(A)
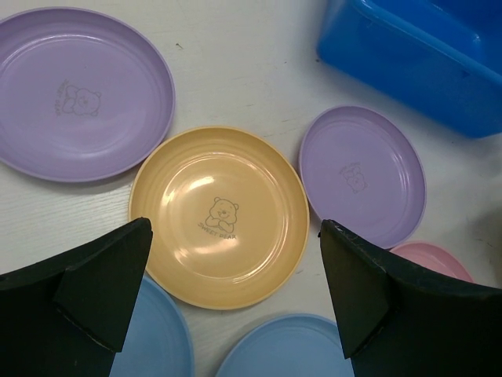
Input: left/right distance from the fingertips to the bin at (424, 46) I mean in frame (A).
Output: 21.7 centimetres right, approximately.
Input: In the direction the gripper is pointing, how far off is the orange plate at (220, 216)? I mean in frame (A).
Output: 11.8 centimetres.
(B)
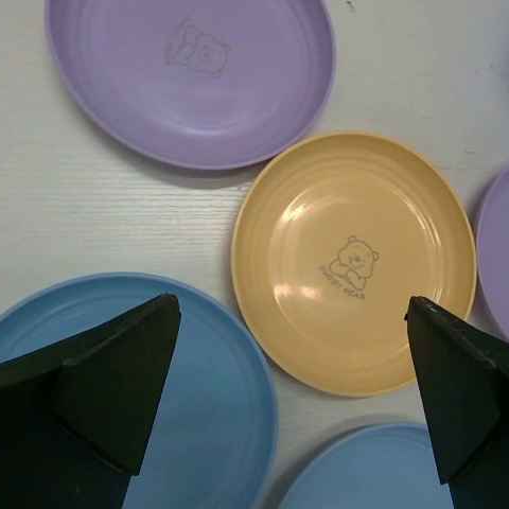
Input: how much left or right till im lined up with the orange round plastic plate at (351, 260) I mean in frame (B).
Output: Should be 4.1 centimetres right.
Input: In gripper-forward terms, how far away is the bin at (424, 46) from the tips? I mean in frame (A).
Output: About 28.3 centimetres, forward only.
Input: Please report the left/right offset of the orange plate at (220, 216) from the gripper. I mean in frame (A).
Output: Roughly 2.4 centimetres left for the orange plate at (220, 216).
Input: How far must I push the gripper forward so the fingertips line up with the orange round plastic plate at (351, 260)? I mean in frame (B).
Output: 12.7 centimetres in the pointing direction.
